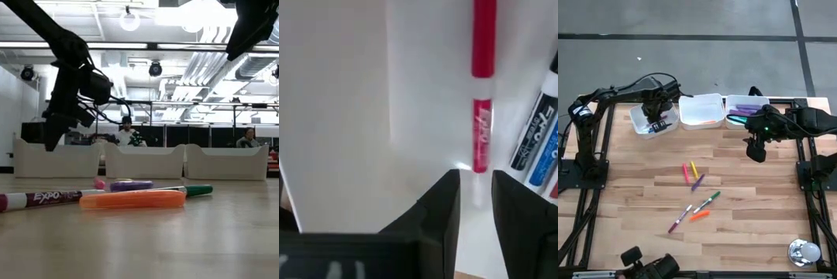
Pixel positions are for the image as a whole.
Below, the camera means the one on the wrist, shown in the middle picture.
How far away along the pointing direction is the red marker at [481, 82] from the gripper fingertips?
43 mm
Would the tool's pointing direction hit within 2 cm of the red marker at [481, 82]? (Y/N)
N
